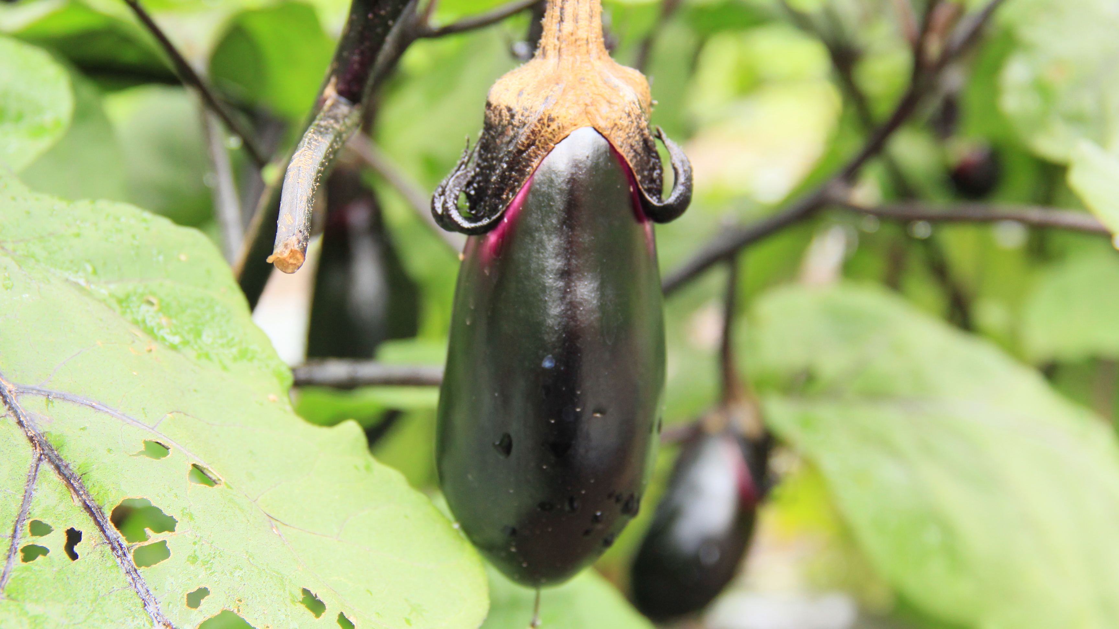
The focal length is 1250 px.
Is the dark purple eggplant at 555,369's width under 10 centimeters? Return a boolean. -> True
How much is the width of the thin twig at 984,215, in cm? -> 0.7 centimeters.
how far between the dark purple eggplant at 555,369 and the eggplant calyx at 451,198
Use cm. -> 5.1 centimeters.
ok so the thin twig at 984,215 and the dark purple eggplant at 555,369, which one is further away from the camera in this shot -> The thin twig.
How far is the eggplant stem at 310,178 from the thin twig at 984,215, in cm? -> 30.8 centimeters.
